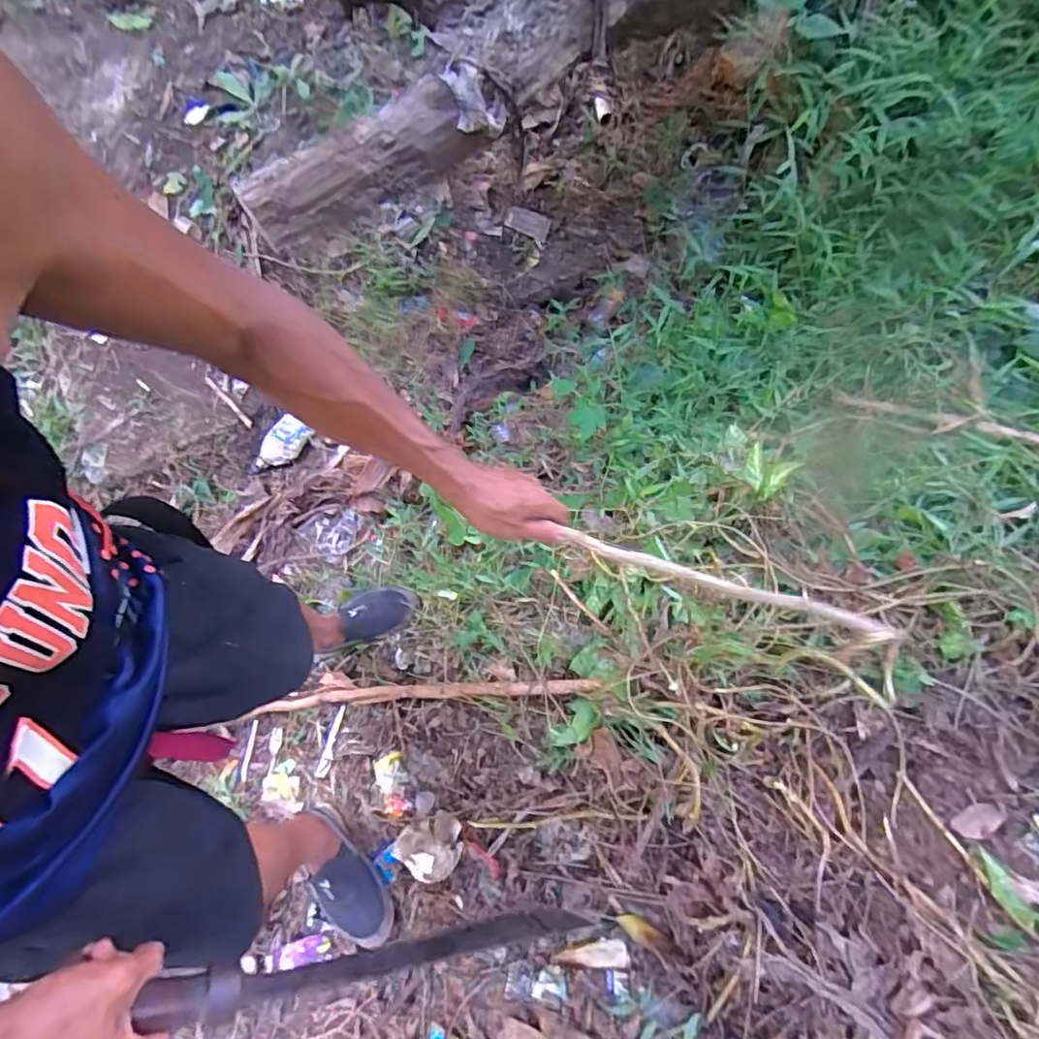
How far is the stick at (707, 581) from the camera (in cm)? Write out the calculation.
Edge pixels: (556, 529), (898, 639)
Real size ≈ 40.9 cm
Apparent size = √((898 − 556)² + (639 − 529)²) = 359 px
Focal length ≈ 580 px
Depth = focal length × real size ÷ apparent size = 580 × 40.9 ÷ 359 = 66.1 cm
